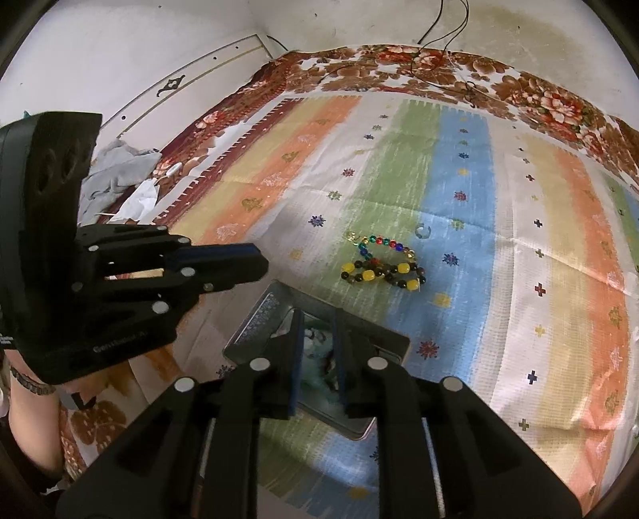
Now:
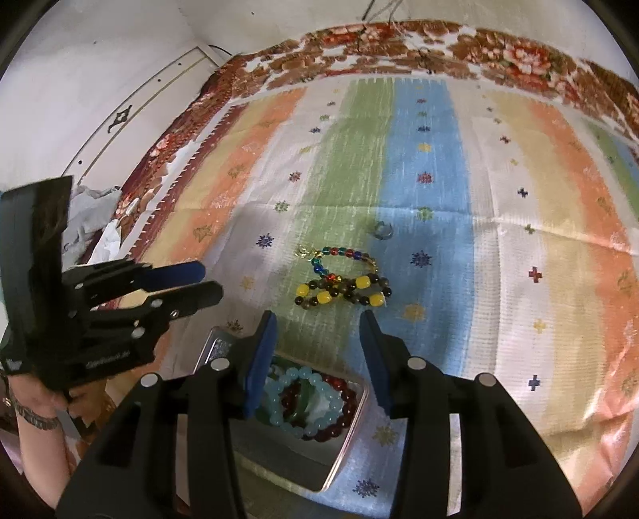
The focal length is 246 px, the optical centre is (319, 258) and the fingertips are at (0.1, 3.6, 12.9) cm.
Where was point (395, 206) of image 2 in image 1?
[435, 214]
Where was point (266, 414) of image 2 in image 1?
[307, 383]
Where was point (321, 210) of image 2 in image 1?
[371, 205]
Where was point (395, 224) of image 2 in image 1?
[433, 228]
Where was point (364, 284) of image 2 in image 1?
[404, 269]
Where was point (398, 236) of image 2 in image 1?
[434, 238]
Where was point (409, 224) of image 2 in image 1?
[444, 230]
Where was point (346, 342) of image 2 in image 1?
[383, 316]
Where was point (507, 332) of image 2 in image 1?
[513, 329]
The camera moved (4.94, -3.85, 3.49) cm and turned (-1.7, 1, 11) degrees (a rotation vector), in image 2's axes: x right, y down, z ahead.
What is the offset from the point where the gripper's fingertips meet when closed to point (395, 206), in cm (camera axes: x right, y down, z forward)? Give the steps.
Match in image 1: (435, 214)
Lens distortion: too large to triangulate
Estimated depth ≈ 28.0 cm
Right of the camera ≈ 9.2 cm
Down from the camera ≈ -6.3 cm
Offset = (right, down, depth) - fingertips = (9.2, -6.3, 28.0) - (0.1, 3.6, 12.9) = (9.1, -9.9, 15.1) cm
Would closing now pinch that exact spot? no
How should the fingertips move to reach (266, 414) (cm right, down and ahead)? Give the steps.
Match in image 1: (307, 383)
Lens distortion: too large to triangulate
Estimated depth ≈ 20.2 cm
Right of the camera ≈ -5.1 cm
Down from the camera ≈ 15.2 cm
Offset = (right, down, depth) - fingertips = (-5.1, 15.2, 20.2) - (0.1, 3.6, 12.9) = (-5.2, 11.6, 7.3) cm
Would closing now pinch that exact spot? no
